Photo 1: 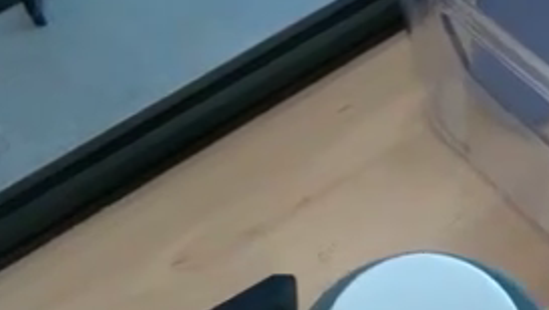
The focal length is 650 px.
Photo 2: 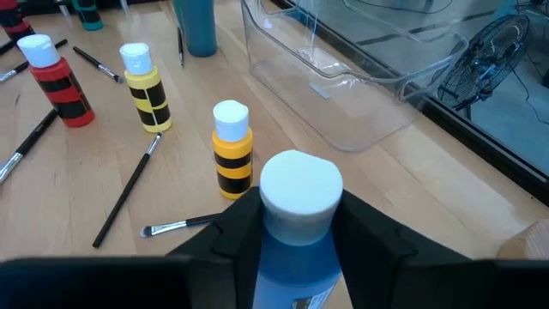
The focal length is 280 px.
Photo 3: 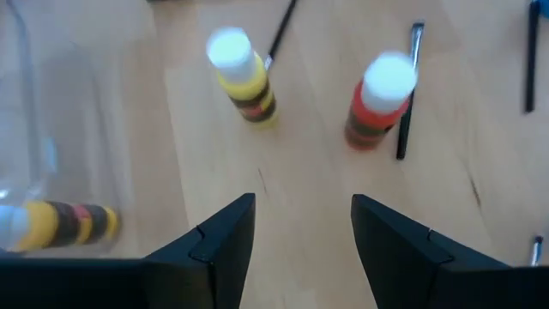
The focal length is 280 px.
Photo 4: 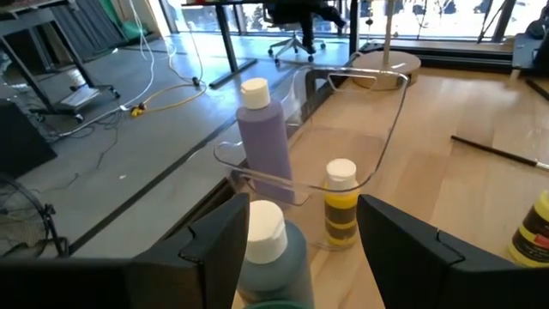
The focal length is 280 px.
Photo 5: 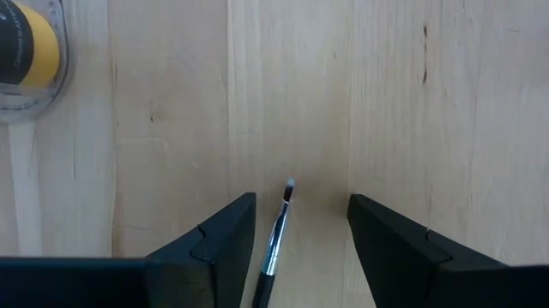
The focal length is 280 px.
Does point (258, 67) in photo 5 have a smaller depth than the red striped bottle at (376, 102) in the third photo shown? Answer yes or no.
Yes
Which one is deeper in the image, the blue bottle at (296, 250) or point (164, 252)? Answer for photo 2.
point (164, 252)
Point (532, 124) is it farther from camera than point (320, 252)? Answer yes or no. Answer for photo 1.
No
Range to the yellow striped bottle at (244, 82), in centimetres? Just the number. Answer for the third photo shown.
17.9
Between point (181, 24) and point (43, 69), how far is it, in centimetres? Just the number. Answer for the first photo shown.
30.5
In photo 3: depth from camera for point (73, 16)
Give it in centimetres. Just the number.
32.1
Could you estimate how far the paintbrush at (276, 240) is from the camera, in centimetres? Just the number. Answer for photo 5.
11.2
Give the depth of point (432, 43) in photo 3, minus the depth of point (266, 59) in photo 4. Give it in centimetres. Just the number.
-299.3
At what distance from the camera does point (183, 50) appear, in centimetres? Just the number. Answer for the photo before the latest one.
394.5
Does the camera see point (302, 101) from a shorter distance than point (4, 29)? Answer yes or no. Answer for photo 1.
Yes
